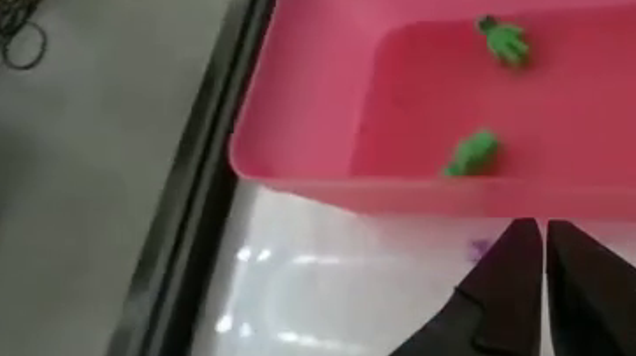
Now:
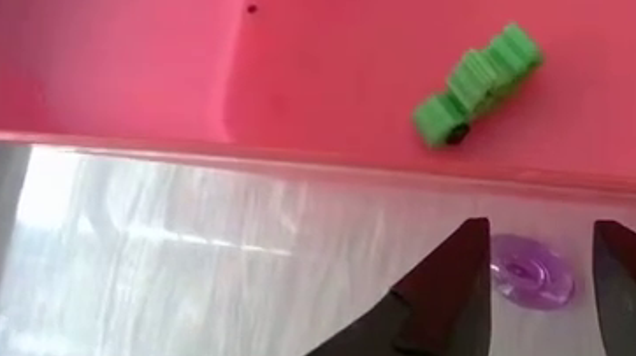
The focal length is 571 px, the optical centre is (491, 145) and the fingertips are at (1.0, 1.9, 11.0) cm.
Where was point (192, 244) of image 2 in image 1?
[324, 263]
